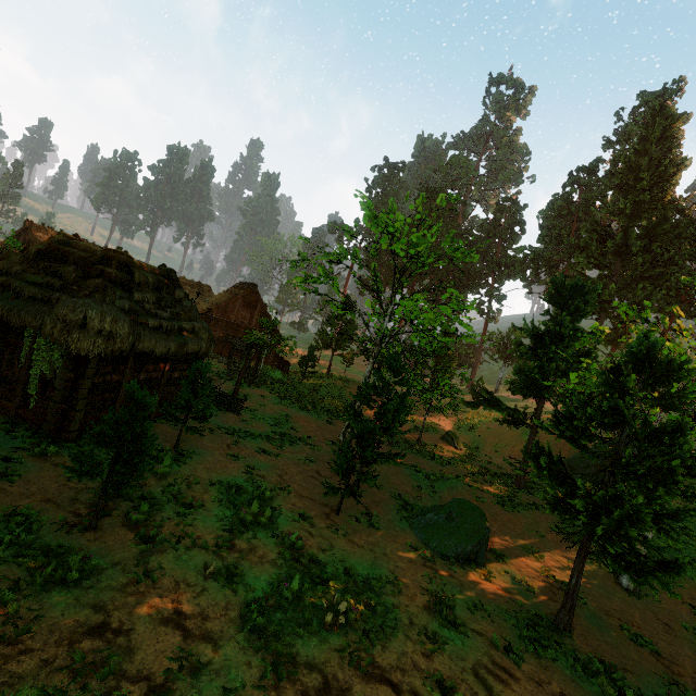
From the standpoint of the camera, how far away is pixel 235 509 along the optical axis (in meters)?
11.1

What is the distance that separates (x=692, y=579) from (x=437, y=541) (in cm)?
1130

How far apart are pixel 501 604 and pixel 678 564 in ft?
16.3

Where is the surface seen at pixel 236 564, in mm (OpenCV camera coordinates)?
(-2808, 5465, 8766)

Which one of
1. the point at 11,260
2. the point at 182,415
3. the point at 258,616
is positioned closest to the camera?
the point at 258,616

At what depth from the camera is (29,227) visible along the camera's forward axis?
36875 millimetres

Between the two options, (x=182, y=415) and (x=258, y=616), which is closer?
(x=258, y=616)

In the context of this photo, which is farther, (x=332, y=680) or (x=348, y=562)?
(x=348, y=562)

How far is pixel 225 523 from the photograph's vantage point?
1022 centimetres

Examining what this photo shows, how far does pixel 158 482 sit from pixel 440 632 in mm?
9152

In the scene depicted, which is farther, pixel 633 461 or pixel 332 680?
pixel 633 461

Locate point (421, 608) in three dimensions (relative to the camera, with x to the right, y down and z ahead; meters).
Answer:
(1.95, 6.93, 9.27)

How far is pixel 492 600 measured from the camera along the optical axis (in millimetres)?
10531

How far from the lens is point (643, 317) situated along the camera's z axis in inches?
551

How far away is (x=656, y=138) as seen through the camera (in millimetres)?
35719

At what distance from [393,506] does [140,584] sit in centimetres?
986

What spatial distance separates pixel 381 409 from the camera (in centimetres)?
1549

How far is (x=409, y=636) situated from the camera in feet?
26.9

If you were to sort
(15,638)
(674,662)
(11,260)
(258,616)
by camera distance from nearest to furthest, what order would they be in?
(15,638)
(258,616)
(674,662)
(11,260)

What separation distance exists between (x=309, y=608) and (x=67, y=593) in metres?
4.88

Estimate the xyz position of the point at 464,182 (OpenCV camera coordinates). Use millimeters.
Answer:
(21259, -30157, 63281)

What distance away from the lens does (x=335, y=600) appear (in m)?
7.67

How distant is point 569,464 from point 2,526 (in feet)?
92.7
